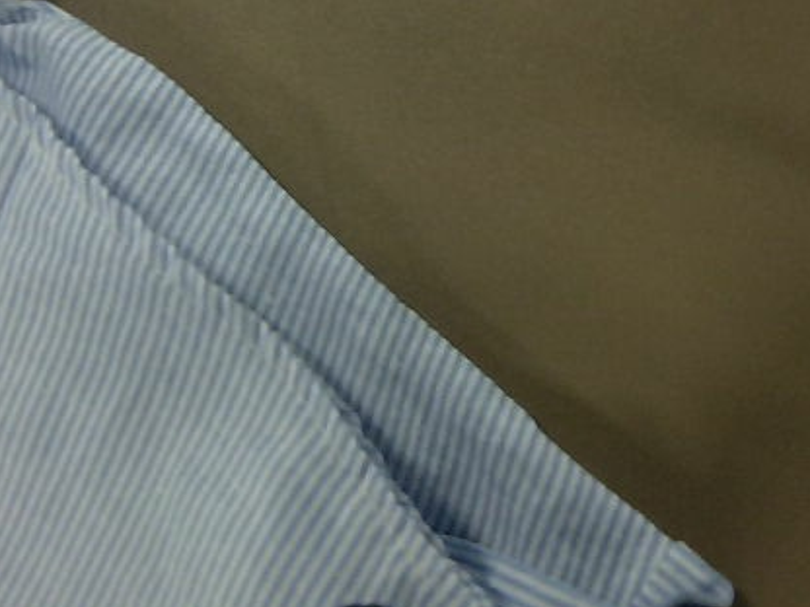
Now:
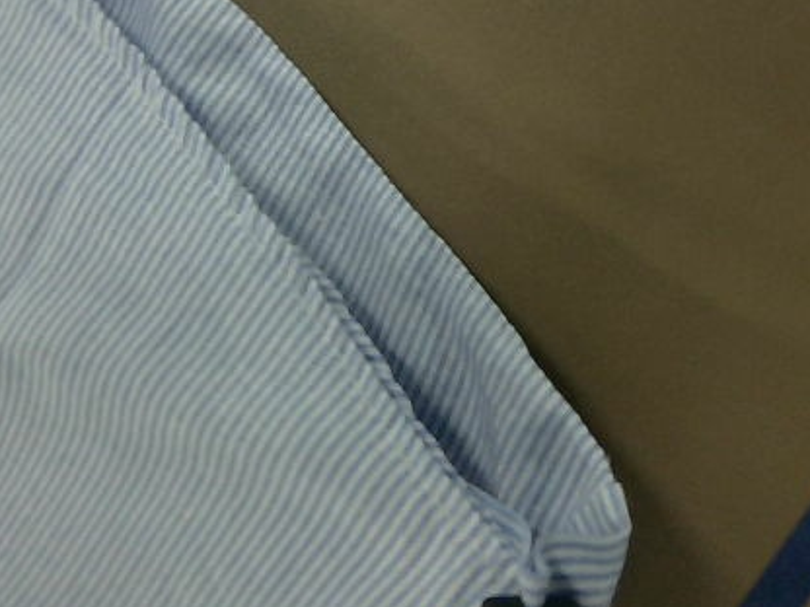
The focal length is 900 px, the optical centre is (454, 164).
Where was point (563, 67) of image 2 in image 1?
[708, 209]
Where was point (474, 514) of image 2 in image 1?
out of view
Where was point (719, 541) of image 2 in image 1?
out of view
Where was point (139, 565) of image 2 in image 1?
out of view
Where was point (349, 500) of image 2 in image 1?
out of view
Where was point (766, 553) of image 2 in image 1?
out of view
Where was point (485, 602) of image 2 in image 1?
out of view
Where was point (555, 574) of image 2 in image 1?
out of view
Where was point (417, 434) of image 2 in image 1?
out of view
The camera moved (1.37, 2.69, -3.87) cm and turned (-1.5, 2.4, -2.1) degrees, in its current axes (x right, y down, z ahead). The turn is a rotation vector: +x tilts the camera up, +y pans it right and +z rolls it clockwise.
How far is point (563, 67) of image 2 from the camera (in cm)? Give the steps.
Match in image 1: (708, 209)
Lens distortion: small
With the camera's turn undone = (708, 209) rotated by (1.5, -2.4, 2.1) degrees = (666, 194)
Parallax in y = 194 − 67 = 127 px
Pixels from centre = 194 − 164 = 30 px
Depth = (focal length × move down − pixels from centre × move ahead) ÷ parallax = (900 × 2.69 − 30 × (-3.87)) ÷ 127 = (2421 − (-116.1)) ÷ 127 = 2537.1 ÷ 127 = 20.0 cm
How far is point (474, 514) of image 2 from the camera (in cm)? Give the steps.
Match in image 1: out of view, so can't triangulate
Estimated depth ≈ 15.5 cm
